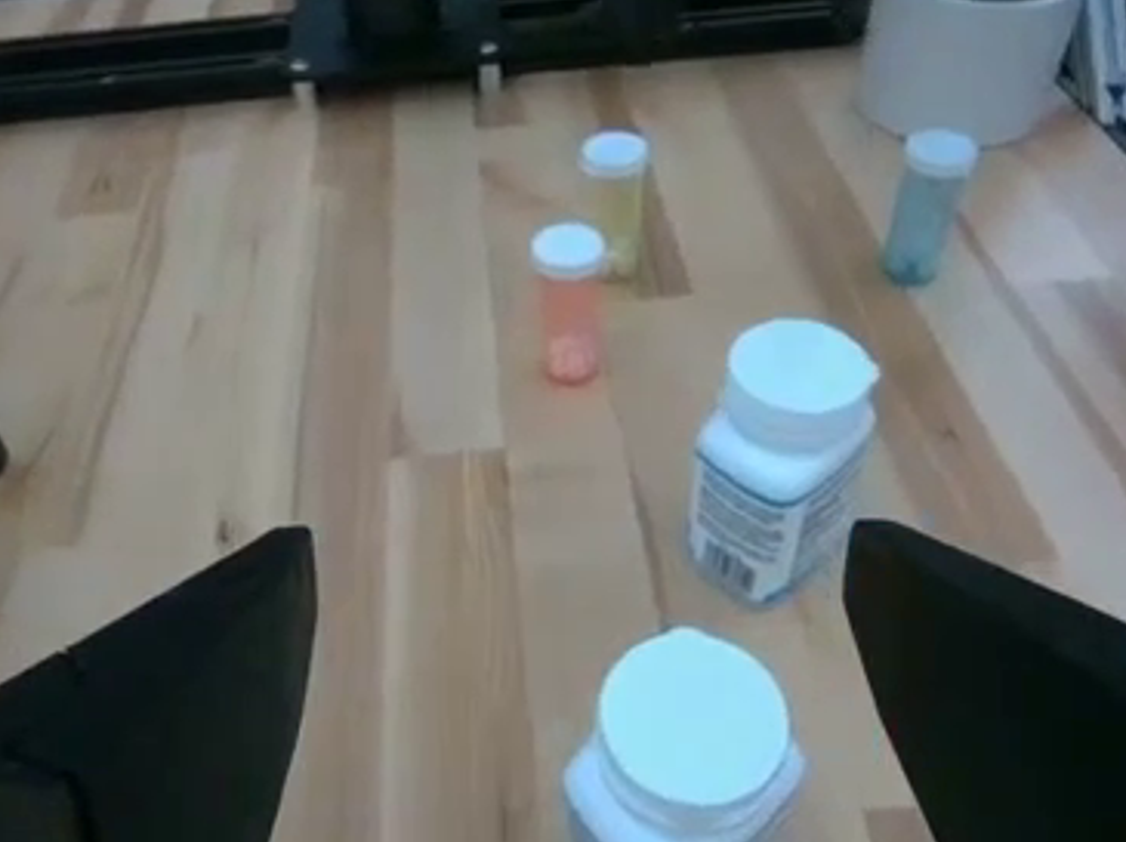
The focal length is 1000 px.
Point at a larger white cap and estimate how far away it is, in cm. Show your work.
Position in the image: (803, 374)
Edge pixels: (729, 362), (864, 407)
Apparent span = sqrt((864 - 729)**2 + (407 - 362)**2) = 142 px
Actual span ~ 3.8 cm
Distance = focal length * actual span / apparent span = 1000 * 3.8 / 142 = 26.8 cm
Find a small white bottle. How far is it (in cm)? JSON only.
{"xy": [686, 772], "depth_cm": 19.8}
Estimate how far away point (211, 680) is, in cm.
7.6
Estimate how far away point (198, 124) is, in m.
0.576
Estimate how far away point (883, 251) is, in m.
0.439
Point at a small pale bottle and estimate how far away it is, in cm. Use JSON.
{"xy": [572, 251], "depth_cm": 36.2}
